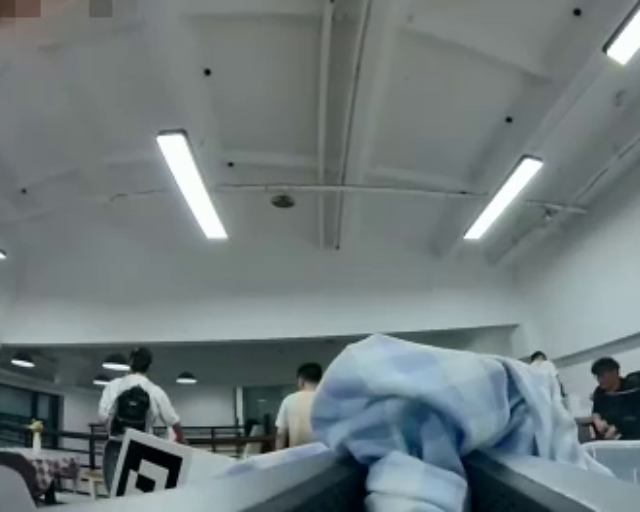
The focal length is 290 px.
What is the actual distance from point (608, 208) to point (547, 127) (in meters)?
1.381

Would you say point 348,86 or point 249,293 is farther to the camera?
point 249,293

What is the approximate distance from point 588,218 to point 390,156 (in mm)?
2421

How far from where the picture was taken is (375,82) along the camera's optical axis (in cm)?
199.9

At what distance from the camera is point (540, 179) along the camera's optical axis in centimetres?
254.3

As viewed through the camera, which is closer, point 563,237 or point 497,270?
point 563,237

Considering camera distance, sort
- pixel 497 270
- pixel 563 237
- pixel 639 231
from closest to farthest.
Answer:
pixel 639 231
pixel 563 237
pixel 497 270

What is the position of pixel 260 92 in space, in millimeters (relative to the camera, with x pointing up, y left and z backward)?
(1314, 527, -2359)

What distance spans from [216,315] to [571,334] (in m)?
4.437

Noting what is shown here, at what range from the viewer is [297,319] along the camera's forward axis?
3.586 metres

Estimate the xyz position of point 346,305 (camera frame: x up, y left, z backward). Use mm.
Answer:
(-614, -312, -3654)

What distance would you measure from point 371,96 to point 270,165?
1.311m

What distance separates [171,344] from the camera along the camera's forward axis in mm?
3563

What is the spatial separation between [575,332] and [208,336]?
4495 mm

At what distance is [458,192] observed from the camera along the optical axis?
2.475m

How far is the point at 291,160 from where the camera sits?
2984mm

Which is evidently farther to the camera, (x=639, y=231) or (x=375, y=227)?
(x=375, y=227)

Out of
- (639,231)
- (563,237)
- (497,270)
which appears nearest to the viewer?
(639,231)

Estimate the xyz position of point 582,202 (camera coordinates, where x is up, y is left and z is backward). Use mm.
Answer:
(734, -2893, -2457)

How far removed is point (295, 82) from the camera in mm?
2267

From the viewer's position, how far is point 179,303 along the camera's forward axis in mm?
3690

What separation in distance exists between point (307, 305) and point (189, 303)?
1468mm

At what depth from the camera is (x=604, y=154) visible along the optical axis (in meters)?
1.890
